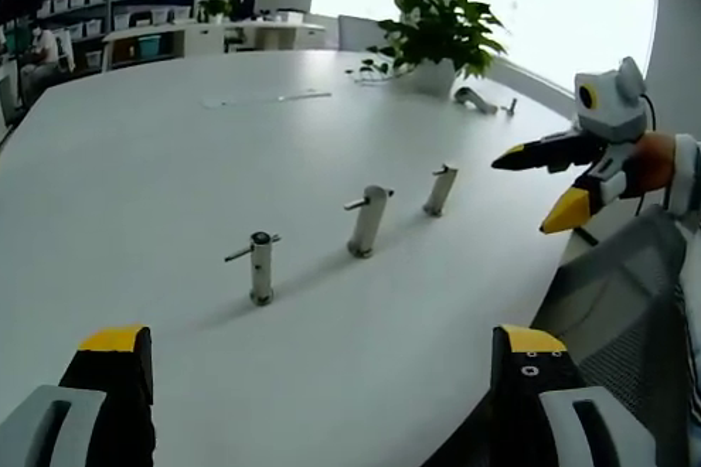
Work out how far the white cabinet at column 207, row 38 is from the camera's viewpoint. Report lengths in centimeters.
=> roughly 242 cm
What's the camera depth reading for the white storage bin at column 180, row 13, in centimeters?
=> roughly 381 cm
